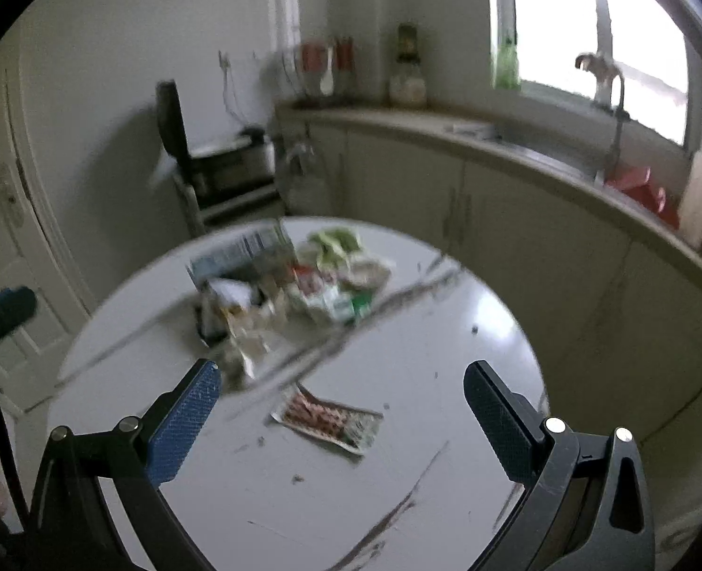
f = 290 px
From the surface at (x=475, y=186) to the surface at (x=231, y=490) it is 72.0 cm.
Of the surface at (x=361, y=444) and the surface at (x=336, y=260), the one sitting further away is the surface at (x=336, y=260).
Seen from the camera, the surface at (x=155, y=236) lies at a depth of 99.3 cm.
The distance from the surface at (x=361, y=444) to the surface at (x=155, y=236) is 118.1 cm.
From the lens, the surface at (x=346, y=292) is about 31.5 cm away.
